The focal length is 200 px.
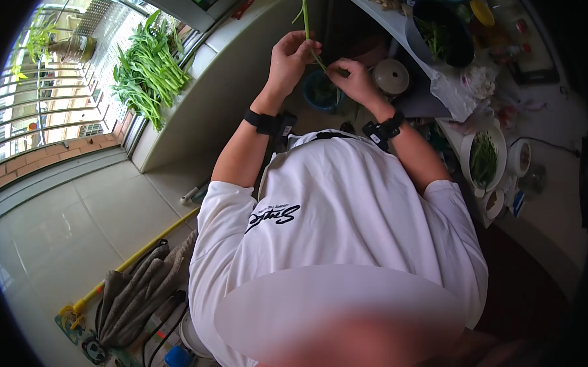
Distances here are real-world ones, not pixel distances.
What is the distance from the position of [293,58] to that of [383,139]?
0.25 meters

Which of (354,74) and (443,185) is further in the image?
(354,74)

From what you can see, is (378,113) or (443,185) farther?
(378,113)

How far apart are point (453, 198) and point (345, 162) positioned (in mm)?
214

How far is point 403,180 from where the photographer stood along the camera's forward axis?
278mm

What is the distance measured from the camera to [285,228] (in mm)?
231

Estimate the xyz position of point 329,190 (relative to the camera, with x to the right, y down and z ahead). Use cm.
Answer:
(5.0, 1.0, 28.1)

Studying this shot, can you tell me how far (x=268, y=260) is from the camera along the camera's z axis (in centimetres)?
21.0

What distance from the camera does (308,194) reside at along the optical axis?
0.27 meters

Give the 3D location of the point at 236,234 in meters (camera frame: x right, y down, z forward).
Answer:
(-0.079, 0.071, 0.265)

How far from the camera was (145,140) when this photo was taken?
53.2 centimetres

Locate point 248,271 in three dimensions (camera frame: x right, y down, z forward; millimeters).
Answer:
(-51, 99, 206)

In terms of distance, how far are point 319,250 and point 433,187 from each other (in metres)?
0.26

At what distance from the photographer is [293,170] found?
334 millimetres

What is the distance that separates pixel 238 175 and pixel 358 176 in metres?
0.20

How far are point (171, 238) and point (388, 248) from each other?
57.5cm

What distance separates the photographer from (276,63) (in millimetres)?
304

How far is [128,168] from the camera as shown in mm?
537

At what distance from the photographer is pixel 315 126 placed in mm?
1290

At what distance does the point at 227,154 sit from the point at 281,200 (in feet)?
0.49
